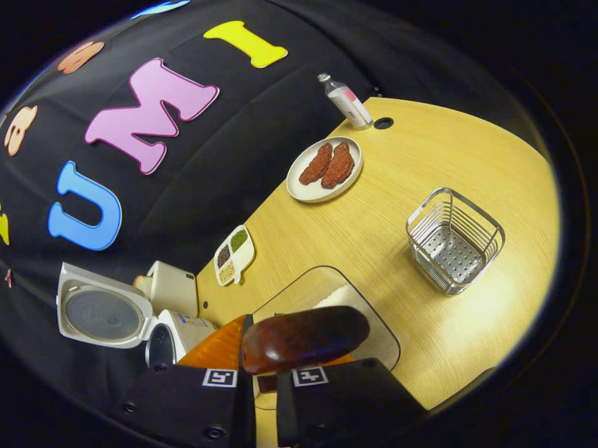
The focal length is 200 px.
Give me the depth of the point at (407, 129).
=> 364 millimeters
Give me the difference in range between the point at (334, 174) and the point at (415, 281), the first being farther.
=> 194 millimeters
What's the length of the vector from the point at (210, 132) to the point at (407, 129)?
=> 527 millimeters
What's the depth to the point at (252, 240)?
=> 520 millimeters
